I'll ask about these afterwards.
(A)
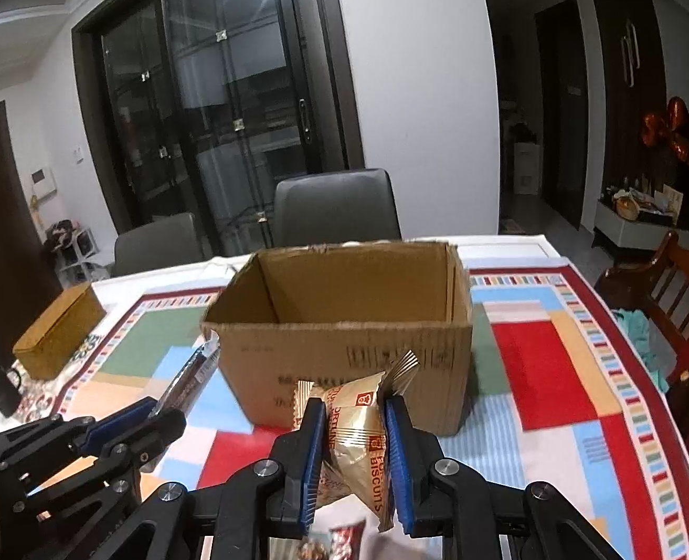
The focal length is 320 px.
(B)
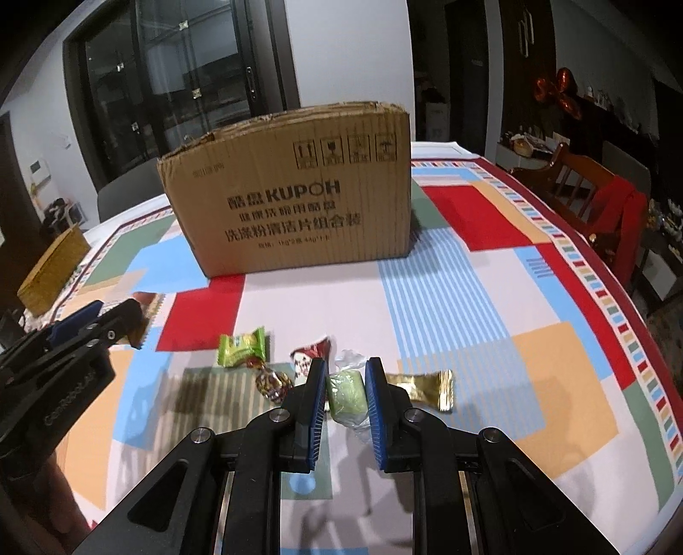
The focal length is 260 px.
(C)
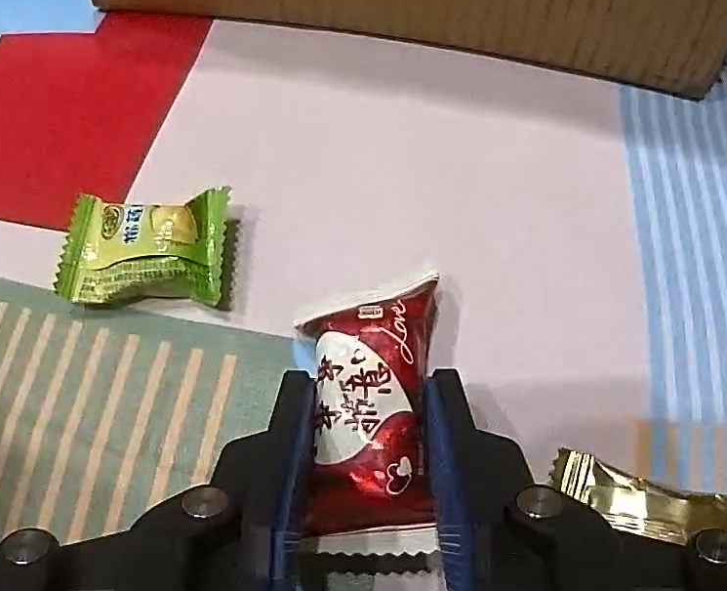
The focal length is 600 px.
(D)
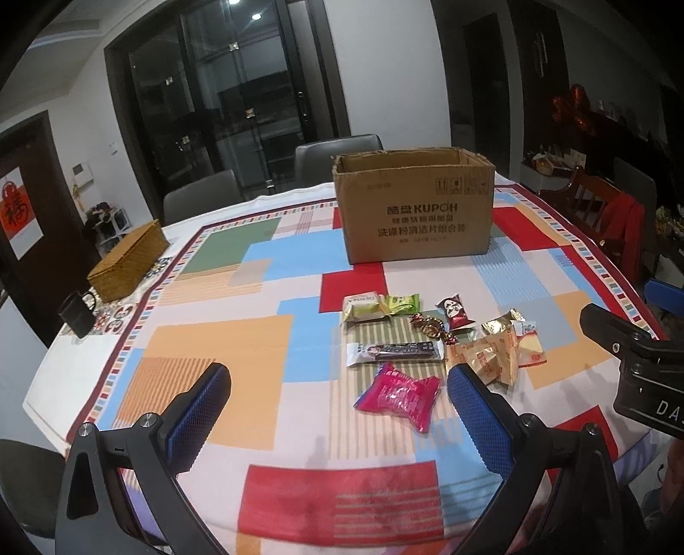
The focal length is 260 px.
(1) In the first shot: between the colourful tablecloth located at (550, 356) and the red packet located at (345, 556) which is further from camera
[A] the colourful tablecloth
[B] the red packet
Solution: A
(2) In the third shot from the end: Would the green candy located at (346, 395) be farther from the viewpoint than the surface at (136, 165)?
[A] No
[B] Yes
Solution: A
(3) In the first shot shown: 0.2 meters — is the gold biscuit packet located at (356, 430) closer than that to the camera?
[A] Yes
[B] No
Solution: A
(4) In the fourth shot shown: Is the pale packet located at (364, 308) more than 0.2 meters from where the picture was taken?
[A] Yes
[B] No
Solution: A
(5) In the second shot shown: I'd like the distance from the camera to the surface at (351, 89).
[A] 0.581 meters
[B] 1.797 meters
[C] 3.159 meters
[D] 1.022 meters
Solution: D
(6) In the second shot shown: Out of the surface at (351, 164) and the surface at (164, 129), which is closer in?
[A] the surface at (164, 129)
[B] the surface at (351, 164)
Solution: B
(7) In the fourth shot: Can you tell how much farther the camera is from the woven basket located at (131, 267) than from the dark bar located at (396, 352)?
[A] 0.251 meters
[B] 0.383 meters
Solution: A
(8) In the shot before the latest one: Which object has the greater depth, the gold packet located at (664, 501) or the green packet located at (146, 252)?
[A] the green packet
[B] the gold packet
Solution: A
